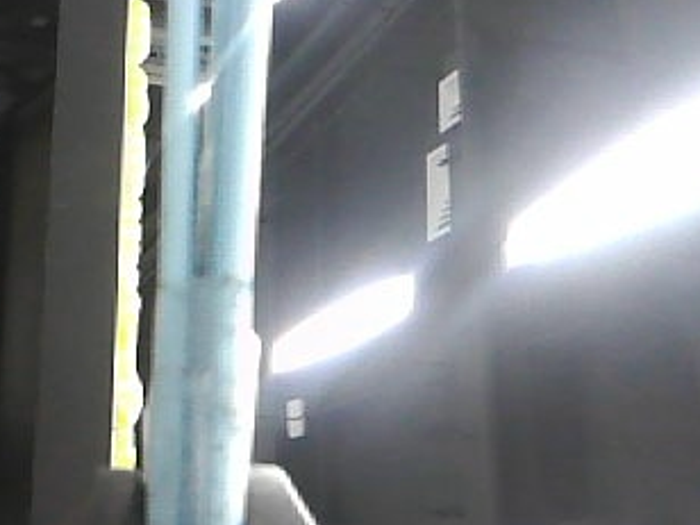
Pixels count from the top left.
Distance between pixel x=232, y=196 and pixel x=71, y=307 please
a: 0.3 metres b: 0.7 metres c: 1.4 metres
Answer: c
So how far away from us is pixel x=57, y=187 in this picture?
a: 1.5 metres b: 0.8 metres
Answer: a
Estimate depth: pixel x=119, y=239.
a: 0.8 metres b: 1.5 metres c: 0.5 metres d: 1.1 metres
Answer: b
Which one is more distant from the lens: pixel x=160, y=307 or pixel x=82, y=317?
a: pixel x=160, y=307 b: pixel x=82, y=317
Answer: b
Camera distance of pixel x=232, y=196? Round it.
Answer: 0.1 metres
